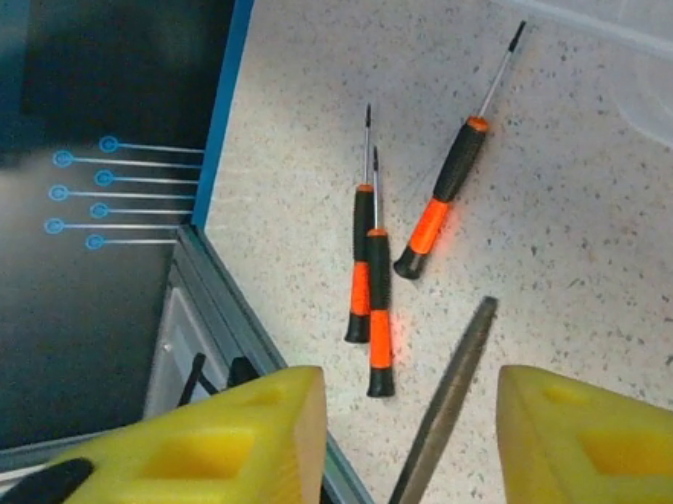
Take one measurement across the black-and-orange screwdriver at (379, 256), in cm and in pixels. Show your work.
Real span ≈ 13.0 cm
Opposite edges: (379, 170), (381, 396)
Span in pixels = √((381 - 379)² + (396 - 170)²) = 226 px
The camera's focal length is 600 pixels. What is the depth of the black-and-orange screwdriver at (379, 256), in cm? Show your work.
Distance = focal length × real span / span in pixels = 600 × 13.0 / 226 = 34.5 cm
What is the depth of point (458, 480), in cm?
29.5
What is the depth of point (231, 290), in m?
0.542
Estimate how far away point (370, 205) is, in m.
0.358
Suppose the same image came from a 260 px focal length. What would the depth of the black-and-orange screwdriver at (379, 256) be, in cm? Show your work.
Distance = focal length × real span / span in pixels = 260 × 13.0 / 226 = 15.0 cm
